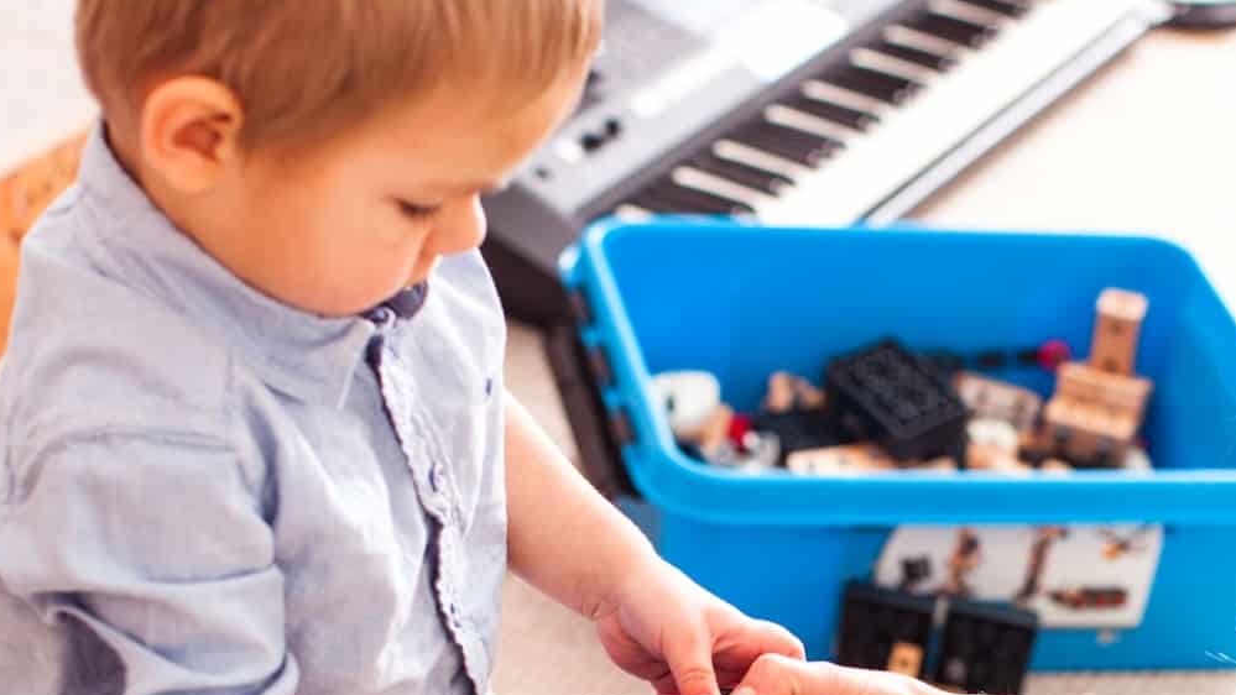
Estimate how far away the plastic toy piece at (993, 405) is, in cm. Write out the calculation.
Opposite edges: (954, 385), (1042, 405)
Physical size ≈ 8.1 cm
Size in pixels = √((1042 − 954)² + (405 − 385)²) = 90 px
Focal length ≈ 1990 px
Depth = focal length × physical size / size in pixels = 1990 × 8.1 / 90 = 179.1 cm
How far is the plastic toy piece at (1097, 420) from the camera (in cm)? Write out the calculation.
Opposite edges: (1106, 370), (1078, 466)
Physical size ≈ 8.8 cm
Size in pixels = √((1106 − 1078)² + (466 − 370)²) = 100 px
Depth = focal length × physical size / size in pixels = 1990 × 8.8 / 100 = 175.1 cm
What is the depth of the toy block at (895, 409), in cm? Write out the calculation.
Opposite edges: (828, 406), (967, 407)
Physical size ≈ 12.0 cm
Size in pixels = √((967 − 828)² + (407 − 406)²) = 139 px
Depth = focal length × physical size / size in pixels = 1990 × 12.0 / 139 = 171.8 cm
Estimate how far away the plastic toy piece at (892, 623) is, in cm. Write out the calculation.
Opposite edges: (835, 625), (935, 642)
Physical size ≈ 7.8 cm
Size in pixels = √((935 − 835)² + (642 − 625)²) = 101 px
Depth = focal length × physical size / size in pixels = 1990 × 7.8 / 101 = 153.7 cm
